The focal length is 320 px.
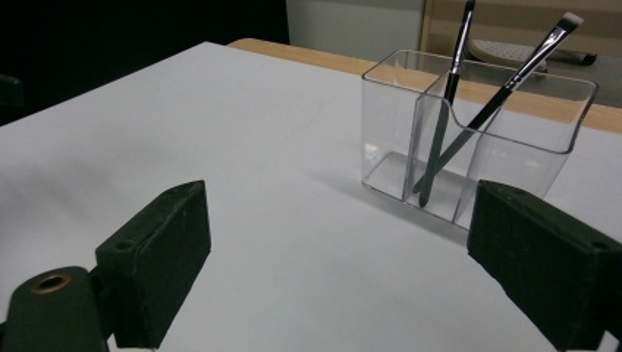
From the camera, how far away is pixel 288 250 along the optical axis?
0.239m

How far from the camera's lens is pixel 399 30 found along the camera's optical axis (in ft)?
4.675

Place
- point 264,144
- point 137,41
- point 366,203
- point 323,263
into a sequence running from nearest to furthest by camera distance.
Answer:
point 323,263
point 366,203
point 264,144
point 137,41

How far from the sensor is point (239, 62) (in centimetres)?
53.1

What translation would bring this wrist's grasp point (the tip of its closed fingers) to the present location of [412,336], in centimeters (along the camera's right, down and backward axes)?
(5.1, 8.7, -7.2)

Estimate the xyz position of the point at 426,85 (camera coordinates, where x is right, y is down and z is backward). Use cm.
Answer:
(9.0, -7.0, -24.8)

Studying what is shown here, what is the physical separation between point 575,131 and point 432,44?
4.755 ft

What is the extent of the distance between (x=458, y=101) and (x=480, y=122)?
0.027 meters

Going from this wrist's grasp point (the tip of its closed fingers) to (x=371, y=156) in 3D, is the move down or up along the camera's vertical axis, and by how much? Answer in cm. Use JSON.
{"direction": "up", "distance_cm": 2.2}

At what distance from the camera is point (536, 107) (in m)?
0.211

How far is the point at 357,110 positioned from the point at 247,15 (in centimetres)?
138.3

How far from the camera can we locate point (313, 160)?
1.039 feet

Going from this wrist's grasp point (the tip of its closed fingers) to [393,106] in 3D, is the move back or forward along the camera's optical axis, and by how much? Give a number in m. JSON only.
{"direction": "forward", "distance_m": 0.102}

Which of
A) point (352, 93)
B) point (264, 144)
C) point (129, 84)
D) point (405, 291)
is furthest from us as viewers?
point (129, 84)

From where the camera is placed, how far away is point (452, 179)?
0.218 m

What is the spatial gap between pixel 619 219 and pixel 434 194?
134 millimetres

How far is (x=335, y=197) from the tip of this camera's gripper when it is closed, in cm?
16.4

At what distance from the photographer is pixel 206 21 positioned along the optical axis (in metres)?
1.457

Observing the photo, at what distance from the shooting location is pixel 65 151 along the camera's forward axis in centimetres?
37.1

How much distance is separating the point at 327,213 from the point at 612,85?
1.933m

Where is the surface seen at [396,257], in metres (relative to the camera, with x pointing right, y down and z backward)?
(0.061, 0.058, -0.225)

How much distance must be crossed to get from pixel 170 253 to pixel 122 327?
0.055ft

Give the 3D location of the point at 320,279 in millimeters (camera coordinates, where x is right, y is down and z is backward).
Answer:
(7, 71, -217)

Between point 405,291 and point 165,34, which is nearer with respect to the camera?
point 405,291

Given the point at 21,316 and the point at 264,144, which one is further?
the point at 264,144

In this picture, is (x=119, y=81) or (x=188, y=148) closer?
(x=188, y=148)

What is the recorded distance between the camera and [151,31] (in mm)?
1279
